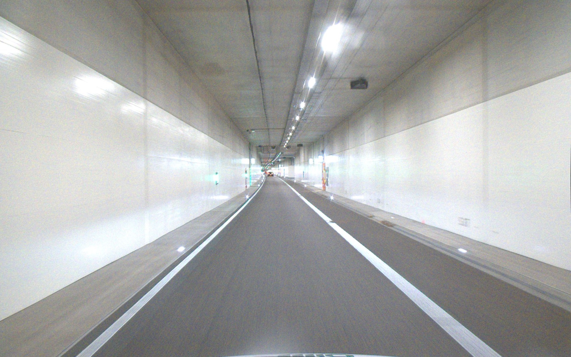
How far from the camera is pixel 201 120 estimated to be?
18.1 m

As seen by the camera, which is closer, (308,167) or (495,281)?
(495,281)

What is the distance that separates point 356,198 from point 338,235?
16261 millimetres

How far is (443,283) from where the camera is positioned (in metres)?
6.74

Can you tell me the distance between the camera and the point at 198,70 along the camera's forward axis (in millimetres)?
16437

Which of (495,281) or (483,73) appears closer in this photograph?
(495,281)

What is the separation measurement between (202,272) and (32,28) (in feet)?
13.0

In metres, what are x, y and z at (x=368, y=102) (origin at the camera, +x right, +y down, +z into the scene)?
(3.92, -3.51, 24.08)

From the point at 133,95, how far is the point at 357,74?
404 inches

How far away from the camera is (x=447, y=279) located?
702cm

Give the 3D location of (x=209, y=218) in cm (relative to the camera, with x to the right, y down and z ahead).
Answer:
(-272, 138, 1621)

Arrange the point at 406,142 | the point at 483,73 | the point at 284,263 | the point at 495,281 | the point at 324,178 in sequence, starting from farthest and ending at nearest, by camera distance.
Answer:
the point at 324,178, the point at 406,142, the point at 483,73, the point at 284,263, the point at 495,281

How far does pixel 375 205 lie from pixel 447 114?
33.4ft

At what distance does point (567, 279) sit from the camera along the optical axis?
22.5 feet

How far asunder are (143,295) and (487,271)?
5.26 m

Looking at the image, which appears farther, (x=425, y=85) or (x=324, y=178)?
(x=324, y=178)

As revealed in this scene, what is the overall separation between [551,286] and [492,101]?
16.1 ft

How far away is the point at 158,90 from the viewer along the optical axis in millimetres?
11545

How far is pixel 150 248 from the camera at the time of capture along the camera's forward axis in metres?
9.73

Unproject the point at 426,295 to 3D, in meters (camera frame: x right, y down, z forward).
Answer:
(1.75, 1.46, 6.16)

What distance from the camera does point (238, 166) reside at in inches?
1446

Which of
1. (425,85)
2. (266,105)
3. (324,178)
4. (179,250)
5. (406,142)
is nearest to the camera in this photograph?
(179,250)

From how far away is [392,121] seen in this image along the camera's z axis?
19228 millimetres
